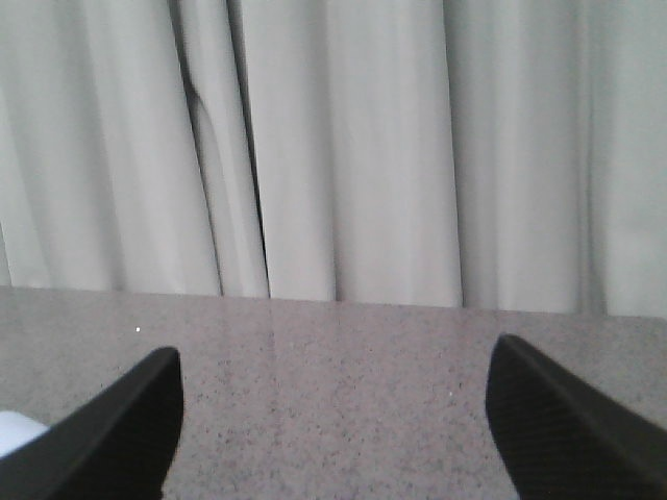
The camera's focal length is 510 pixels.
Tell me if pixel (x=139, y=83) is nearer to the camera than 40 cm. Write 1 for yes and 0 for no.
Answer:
0
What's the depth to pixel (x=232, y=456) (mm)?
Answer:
394
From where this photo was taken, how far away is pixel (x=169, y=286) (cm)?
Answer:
76
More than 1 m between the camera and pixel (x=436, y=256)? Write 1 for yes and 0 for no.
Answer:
0
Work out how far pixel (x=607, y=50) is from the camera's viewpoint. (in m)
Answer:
0.55
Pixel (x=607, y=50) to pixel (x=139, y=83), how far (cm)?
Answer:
57
